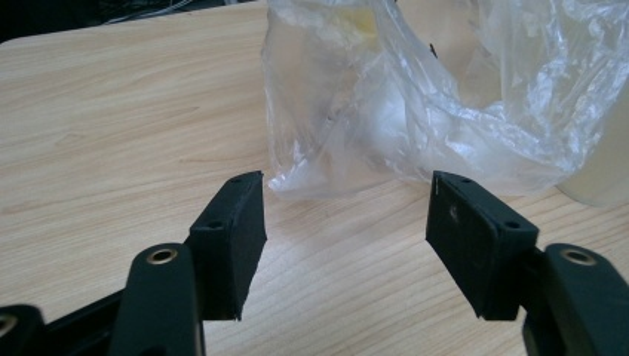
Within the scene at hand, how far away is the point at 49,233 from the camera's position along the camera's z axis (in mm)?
209

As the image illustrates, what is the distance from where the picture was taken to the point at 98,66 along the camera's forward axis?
1.042 feet

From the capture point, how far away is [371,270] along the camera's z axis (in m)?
0.202

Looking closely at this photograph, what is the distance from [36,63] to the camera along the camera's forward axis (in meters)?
0.318

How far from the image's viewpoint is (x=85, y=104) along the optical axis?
0.284 metres

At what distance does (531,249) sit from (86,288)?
22.4 cm

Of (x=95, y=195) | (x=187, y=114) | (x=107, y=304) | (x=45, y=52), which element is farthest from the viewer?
(x=45, y=52)

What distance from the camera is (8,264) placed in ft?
0.643

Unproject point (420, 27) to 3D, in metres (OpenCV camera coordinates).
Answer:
(0.125, -0.179, 0.380)

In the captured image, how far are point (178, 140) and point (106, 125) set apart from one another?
0.066 metres

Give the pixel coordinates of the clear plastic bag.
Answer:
(414,95)

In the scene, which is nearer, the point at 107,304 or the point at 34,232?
the point at 107,304

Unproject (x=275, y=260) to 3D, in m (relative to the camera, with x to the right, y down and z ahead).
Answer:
(-0.025, 0.052, 0.204)

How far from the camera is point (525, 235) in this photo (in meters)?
0.068

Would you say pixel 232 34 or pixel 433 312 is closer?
pixel 433 312

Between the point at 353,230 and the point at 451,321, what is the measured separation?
78mm

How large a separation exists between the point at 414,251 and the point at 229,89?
21.6cm

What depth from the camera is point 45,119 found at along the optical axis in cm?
27.1
